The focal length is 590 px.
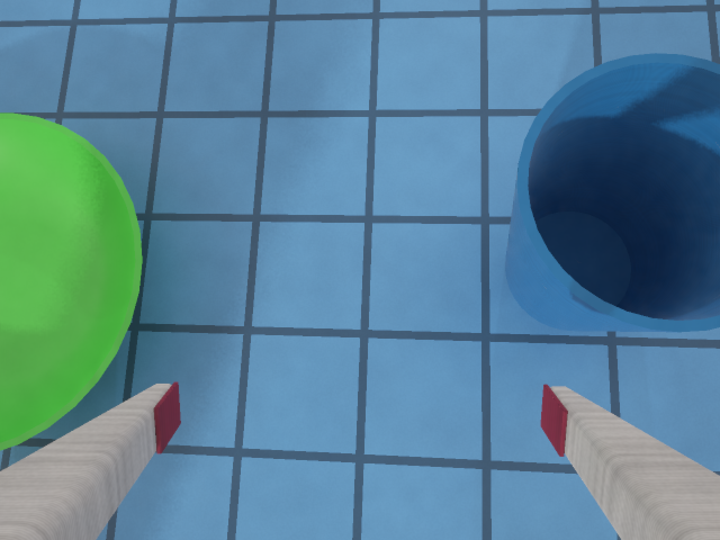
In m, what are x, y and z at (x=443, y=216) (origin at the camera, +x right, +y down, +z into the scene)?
(0.039, -0.025, 0.273)

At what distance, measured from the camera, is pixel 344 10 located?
0.986 feet

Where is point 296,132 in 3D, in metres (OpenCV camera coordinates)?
(-0.031, -0.067, 0.289)

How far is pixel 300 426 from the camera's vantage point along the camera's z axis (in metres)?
0.259

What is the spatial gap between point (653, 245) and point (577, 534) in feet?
0.396

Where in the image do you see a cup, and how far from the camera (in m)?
[622,200], 0.241 m

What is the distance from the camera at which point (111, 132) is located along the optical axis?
0.298 meters

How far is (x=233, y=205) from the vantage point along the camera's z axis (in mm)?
283

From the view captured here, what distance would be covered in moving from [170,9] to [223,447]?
22.3 centimetres

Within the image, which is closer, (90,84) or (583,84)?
(583,84)

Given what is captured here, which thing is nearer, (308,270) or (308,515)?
(308,515)

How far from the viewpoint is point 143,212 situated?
0.941ft

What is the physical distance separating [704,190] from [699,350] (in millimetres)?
83

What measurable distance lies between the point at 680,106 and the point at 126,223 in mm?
218

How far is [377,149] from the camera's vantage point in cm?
28.3

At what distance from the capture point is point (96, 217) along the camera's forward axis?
0.913ft

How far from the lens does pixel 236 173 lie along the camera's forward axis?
287mm
